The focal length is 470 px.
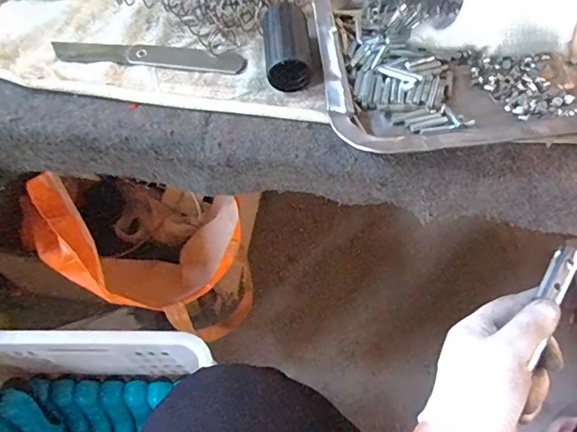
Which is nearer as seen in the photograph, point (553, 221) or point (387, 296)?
point (553, 221)

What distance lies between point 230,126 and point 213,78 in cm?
4.9

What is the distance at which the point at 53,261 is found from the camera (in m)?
0.627

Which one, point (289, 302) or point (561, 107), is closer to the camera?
point (561, 107)

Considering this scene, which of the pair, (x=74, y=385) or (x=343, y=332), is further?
(x=343, y=332)

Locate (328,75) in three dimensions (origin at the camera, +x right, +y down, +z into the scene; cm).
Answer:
(2.9, -10.2, 33.8)

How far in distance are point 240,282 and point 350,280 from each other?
0.239 metres

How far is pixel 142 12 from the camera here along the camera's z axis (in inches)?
15.88

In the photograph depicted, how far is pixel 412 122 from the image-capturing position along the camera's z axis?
1.067 feet

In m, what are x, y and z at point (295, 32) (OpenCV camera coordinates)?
(0.005, -0.133, 0.342)

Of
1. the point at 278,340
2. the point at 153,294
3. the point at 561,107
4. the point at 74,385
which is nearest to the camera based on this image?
the point at 561,107

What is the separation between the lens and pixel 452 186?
1.060ft

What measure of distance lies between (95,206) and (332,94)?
1.747 ft

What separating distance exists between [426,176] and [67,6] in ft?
1.061

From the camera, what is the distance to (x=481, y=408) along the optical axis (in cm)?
28.3

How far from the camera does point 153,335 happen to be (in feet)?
1.890

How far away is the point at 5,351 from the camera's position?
605mm

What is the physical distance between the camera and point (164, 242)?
760 millimetres

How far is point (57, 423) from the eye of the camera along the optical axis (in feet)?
2.375

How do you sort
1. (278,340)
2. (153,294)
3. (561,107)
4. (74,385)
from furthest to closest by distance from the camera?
(278,340)
(74,385)
(153,294)
(561,107)

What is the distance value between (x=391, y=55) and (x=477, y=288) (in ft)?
2.059

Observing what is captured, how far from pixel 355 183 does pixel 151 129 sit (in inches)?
5.93

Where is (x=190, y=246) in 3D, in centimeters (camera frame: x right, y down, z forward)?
(-13.9, 4.4, 68.5)
